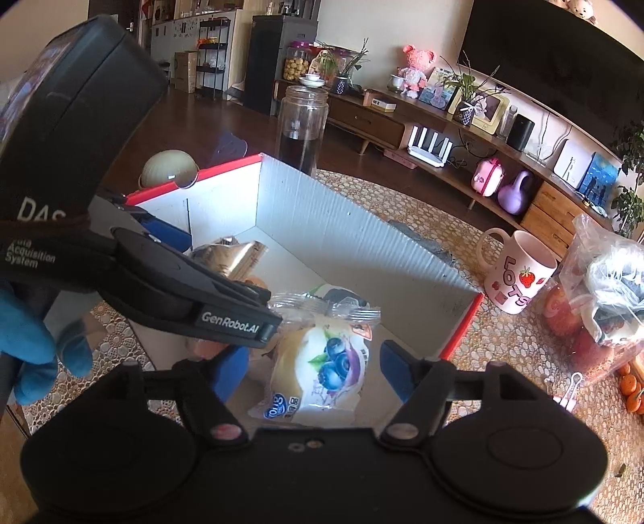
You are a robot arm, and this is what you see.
The straight-line distance between the blueberry bun packet at (x=322, y=362) and the point at (x=416, y=181) is 6.0 feet.
Straight-line distance, the point at (x=484, y=44) to the point at (x=382, y=130): 2.9 feet.
The point at (x=469, y=191) and the point at (x=435, y=110) sit about 1.8 feet from each other.
